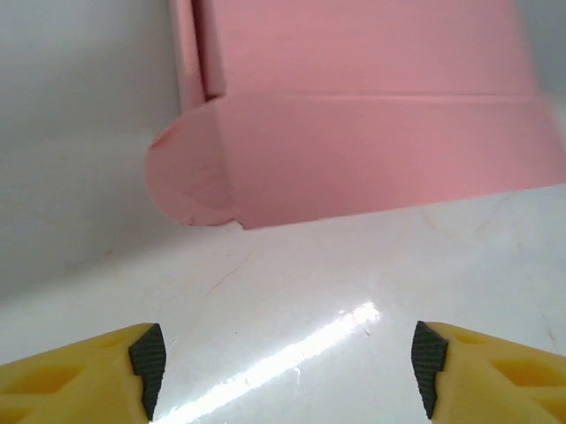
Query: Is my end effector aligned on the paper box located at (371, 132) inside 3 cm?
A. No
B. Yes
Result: A
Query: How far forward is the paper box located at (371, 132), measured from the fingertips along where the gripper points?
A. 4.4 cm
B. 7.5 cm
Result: A
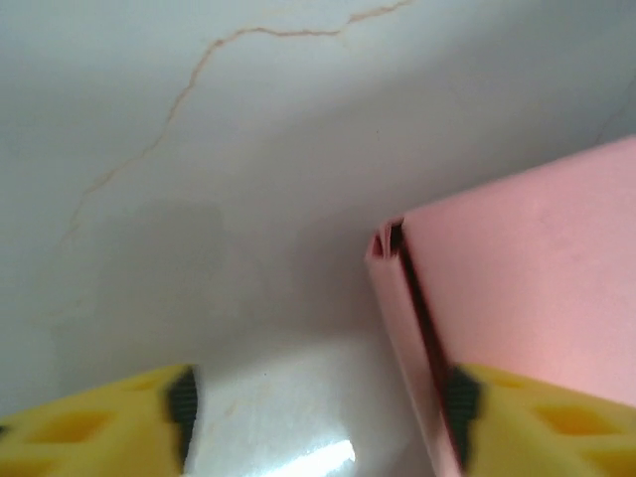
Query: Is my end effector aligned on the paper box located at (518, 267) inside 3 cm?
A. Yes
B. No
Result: B
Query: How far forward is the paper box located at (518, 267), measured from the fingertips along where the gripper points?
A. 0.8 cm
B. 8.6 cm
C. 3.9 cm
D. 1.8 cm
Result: C
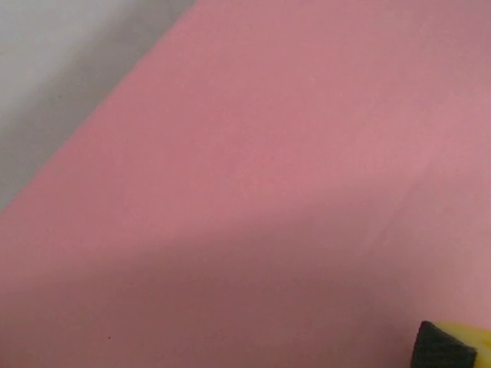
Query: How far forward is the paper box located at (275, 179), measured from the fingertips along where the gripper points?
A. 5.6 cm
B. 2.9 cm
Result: B
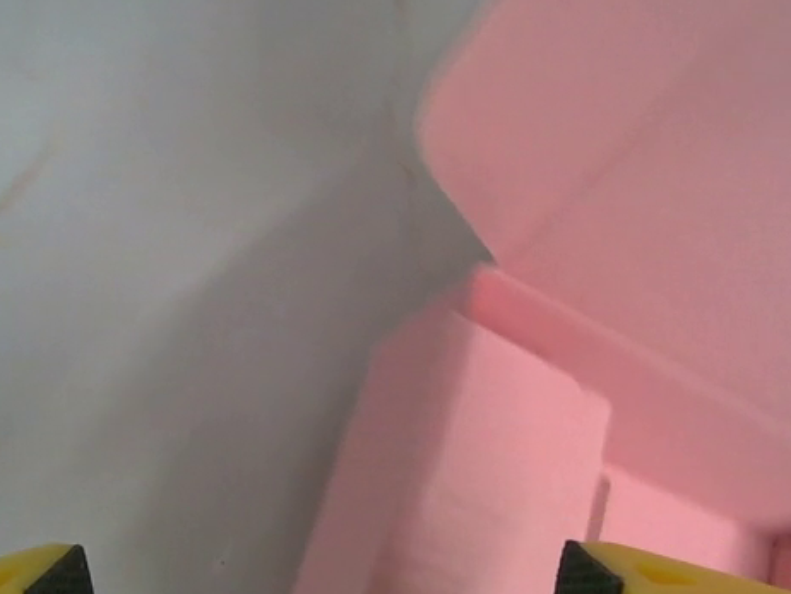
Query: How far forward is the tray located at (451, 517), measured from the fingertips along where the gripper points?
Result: 2.7 cm
